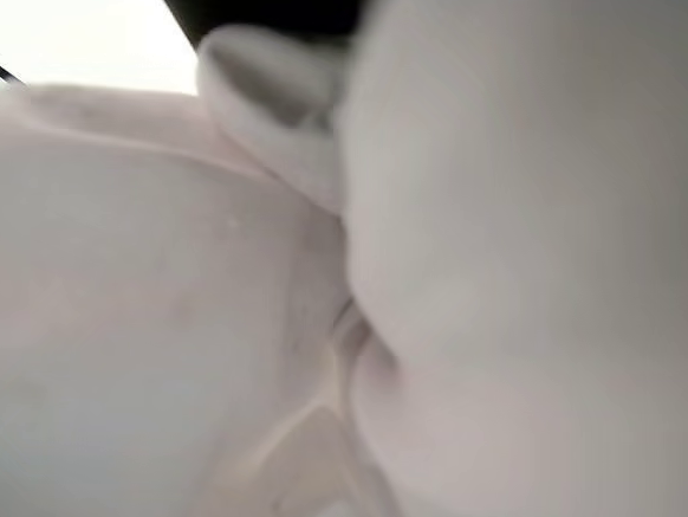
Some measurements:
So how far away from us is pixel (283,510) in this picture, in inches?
Approximately 3.5 inches
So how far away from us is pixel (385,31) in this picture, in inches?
Approximately 2.5 inches
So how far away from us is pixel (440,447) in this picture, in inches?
Approximately 2.6 inches
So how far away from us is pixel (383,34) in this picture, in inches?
Approximately 2.5 inches
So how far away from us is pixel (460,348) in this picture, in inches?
Approximately 2.4 inches
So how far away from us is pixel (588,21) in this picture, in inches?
Approximately 1.7 inches
